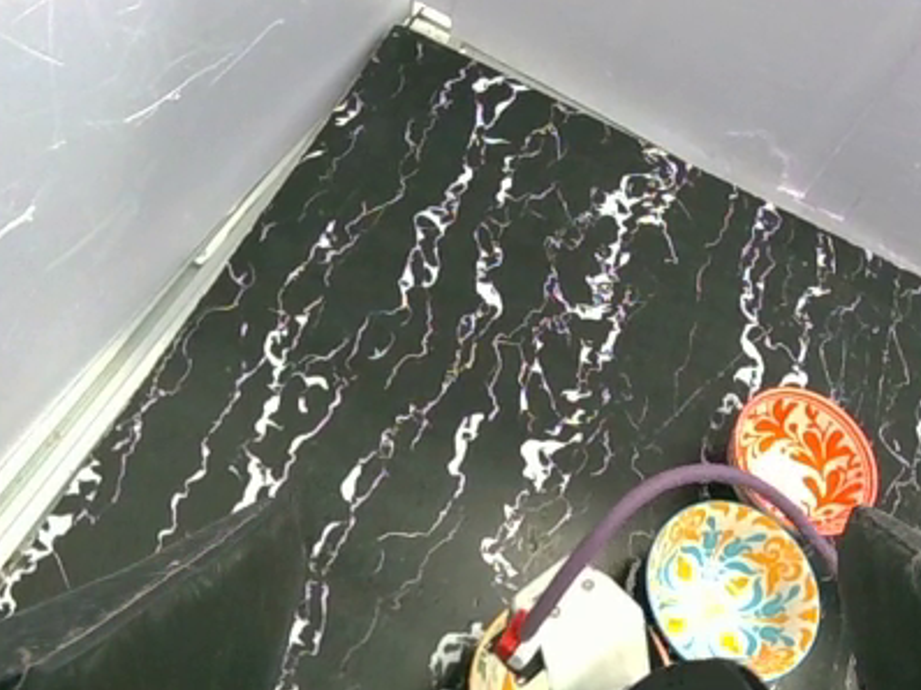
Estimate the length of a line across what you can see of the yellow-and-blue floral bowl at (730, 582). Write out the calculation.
True size ~ 11.9 cm
Edges: (646, 562), (820, 610)
Apparent size = sqrt((820 - 646)**2 + (610 - 562)**2) = 180 px
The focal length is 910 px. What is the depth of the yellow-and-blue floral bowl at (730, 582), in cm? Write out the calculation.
Distance = focal length * true size / apparent size = 910 * 11.9 / 180 = 60.2 cm
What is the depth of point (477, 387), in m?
0.656
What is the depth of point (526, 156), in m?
0.776
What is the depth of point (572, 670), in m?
0.375
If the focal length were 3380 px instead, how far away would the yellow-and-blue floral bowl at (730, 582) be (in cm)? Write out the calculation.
Distance = focal length * true size / apparent size = 3380 * 11.9 / 180 = 223.5 cm
